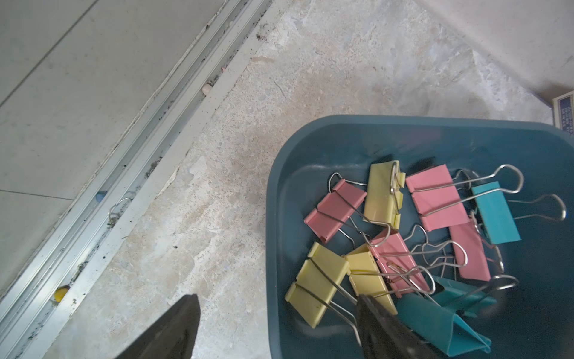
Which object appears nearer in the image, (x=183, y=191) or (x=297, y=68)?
(x=183, y=191)

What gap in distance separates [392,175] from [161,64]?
0.221m

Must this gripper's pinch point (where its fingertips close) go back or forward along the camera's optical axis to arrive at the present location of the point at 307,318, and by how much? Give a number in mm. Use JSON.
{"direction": "forward", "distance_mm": 57}

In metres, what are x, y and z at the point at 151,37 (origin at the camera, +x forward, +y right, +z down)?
(0.170, -0.111, -0.114)

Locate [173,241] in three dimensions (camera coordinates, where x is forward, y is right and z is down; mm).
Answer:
(159, -86, 44)

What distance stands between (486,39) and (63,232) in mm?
432

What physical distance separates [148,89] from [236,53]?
84 millimetres

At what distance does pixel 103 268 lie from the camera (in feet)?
0.499

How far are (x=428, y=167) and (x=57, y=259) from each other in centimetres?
31.6

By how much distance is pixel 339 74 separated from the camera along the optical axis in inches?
7.44

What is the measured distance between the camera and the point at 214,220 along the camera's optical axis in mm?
164

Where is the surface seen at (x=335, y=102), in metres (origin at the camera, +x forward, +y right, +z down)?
(0.185, 0.049, -0.069)

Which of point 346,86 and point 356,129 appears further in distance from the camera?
point 346,86

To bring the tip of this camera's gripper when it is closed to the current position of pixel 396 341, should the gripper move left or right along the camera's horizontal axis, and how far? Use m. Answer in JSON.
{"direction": "right", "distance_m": 0.038}

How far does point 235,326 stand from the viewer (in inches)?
6.15

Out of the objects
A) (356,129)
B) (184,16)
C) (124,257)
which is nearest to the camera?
(356,129)

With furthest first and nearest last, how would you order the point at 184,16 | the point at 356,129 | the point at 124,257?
1. the point at 184,16
2. the point at 124,257
3. the point at 356,129

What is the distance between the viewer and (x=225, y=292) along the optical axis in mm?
158

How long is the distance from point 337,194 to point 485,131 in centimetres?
11.0

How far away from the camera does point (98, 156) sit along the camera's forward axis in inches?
6.57

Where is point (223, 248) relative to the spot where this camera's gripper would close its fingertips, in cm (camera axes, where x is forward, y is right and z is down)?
(6.6, -4.8, 0.0)

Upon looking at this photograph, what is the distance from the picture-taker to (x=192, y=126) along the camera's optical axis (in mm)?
172

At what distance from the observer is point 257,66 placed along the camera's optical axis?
0.183 m

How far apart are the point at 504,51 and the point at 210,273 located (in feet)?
1.184

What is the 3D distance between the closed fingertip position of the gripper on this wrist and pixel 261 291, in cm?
7.5

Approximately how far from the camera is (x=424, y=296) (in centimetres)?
16.8

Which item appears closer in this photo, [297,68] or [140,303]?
[140,303]
